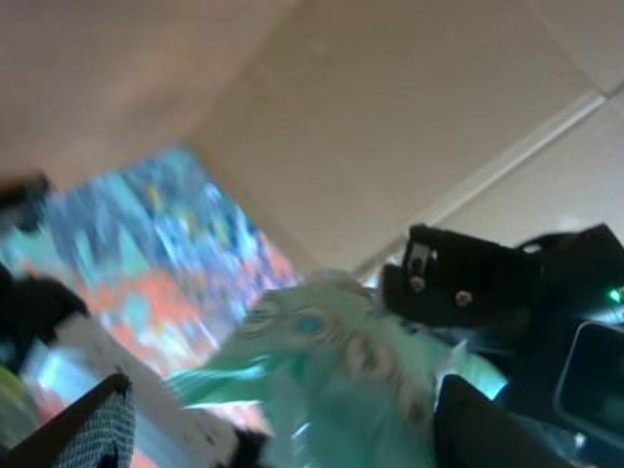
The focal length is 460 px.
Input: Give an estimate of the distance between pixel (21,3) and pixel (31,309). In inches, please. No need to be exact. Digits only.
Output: 10
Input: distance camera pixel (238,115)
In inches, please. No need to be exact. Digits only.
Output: 34
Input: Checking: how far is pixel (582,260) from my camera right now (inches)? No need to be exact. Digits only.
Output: 10
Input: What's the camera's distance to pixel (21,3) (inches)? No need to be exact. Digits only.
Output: 12
